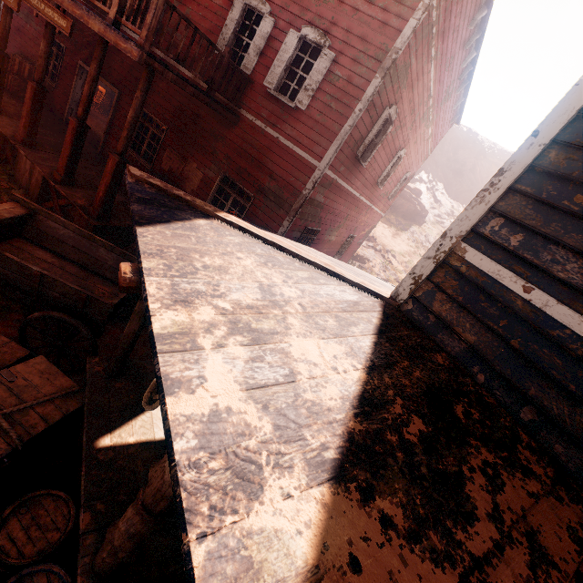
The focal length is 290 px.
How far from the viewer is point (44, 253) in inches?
214

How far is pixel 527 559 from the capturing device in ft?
4.33

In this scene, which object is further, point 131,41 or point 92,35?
point 92,35

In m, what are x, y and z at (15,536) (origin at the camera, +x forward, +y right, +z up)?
(2.62, -2.48, -2.20)

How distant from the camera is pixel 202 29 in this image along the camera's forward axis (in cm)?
843

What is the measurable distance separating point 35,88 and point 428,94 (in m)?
11.6

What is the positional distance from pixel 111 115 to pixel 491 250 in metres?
12.6

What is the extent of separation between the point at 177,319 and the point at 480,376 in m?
2.36

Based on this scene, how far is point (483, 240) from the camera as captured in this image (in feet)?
8.42

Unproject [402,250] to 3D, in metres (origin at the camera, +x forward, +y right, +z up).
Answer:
(29.78, 11.31, 4.14)

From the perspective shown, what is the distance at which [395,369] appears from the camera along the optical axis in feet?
6.86

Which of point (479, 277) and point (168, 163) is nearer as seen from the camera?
point (479, 277)

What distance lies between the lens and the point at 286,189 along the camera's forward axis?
804 centimetres

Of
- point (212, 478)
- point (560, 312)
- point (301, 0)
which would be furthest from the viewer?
point (301, 0)

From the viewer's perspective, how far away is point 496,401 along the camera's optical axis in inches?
88.4

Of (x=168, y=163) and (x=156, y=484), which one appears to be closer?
(x=156, y=484)

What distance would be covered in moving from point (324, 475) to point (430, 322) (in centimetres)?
194

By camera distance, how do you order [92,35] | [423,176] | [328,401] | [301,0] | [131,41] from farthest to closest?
[423,176] → [92,35] → [301,0] → [131,41] → [328,401]

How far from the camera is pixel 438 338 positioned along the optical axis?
2.65 meters

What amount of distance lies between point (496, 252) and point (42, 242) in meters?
7.16

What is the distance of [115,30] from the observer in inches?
217

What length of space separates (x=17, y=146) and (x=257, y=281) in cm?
990

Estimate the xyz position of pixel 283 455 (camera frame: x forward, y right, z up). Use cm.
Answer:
(128, -3, -72)
